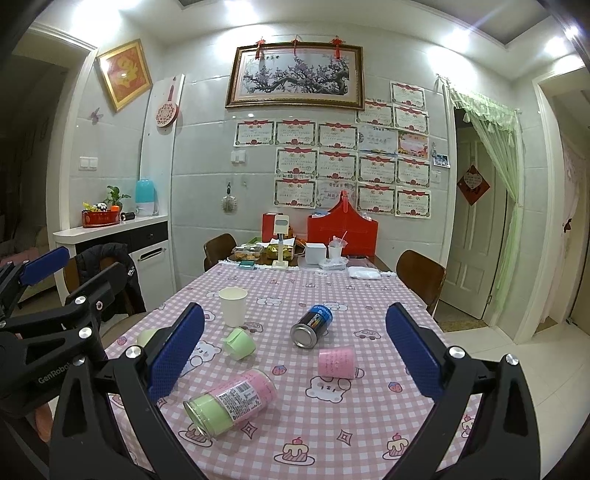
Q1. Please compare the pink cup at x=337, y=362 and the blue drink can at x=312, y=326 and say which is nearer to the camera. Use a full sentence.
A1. Comparing the pink cup at x=337, y=362 and the blue drink can at x=312, y=326, the smaller distance from the camera belongs to the pink cup.

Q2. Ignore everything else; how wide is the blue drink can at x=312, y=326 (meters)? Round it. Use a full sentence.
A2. The blue drink can at x=312, y=326 has a width of 0.06 meters.

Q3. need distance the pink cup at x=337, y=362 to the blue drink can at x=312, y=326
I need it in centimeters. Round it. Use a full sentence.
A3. The real-world distance between the pink cup at x=337, y=362 and the blue drink can at x=312, y=326 is approximately 12 centimeters.

